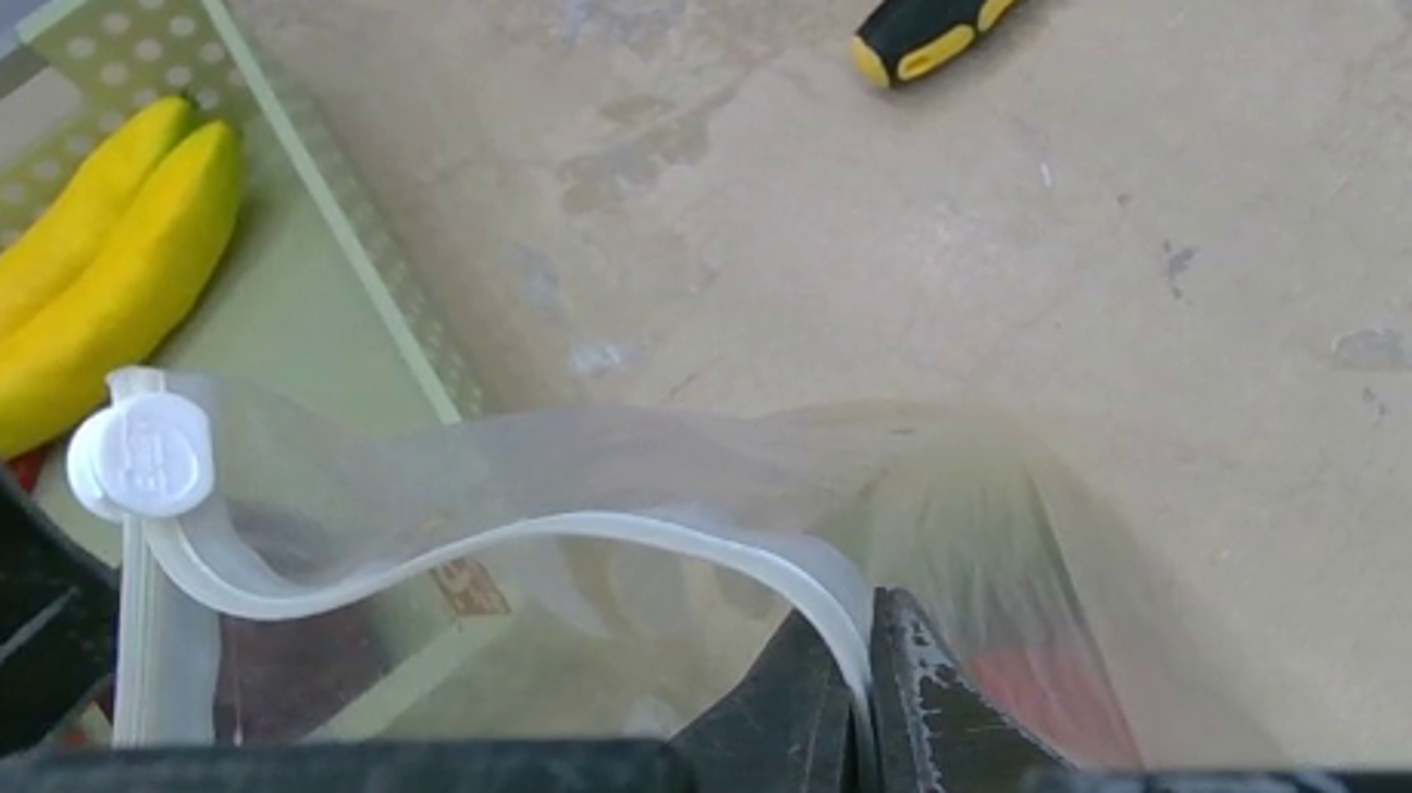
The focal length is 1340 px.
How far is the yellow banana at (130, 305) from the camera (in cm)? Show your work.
Physical size ≈ 3.4 cm
Opposite edges: (91, 266), (163, 338)
Apparent size = sqrt((163 - 91)^2 + (338 - 266)^2) = 102 px
Distance = focal length * physical size / apparent size = 1340 * 3.4 / 102 = 44.7 cm
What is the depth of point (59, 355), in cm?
45.7
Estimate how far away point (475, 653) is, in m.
0.370
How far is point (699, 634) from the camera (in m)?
0.390
